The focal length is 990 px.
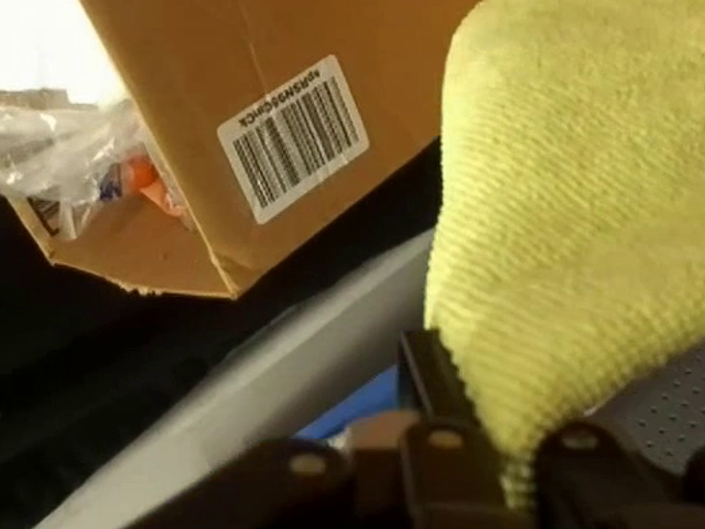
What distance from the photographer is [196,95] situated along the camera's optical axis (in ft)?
1.431

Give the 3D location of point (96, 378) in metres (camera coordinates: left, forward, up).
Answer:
(0.223, 0.843, -0.099)

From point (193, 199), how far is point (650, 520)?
1.173 feet

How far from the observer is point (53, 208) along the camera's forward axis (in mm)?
640

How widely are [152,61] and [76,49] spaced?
140 millimetres

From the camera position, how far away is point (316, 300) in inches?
46.94

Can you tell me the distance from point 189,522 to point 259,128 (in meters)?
0.367

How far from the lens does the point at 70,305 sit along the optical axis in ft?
2.659

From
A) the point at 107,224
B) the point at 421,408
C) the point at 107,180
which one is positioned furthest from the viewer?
the point at 107,224

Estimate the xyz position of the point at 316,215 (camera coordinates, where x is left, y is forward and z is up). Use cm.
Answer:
(1.9, 49.0, 2.4)

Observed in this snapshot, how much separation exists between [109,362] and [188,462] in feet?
1.542

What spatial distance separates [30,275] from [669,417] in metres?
0.747

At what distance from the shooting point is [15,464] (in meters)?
0.823

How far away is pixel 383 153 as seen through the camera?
0.512m

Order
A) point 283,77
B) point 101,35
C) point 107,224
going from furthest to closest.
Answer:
point 107,224, point 283,77, point 101,35

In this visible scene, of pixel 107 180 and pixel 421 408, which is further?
pixel 107 180

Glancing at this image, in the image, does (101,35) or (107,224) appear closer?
(101,35)

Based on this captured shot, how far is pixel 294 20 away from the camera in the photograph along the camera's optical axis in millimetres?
466

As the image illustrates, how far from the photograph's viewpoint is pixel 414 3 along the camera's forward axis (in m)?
0.512

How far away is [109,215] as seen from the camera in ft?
2.072

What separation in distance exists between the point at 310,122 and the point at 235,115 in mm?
44

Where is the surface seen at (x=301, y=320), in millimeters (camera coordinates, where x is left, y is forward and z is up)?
(63, 1177, -67)

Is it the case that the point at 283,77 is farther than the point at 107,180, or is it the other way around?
the point at 107,180
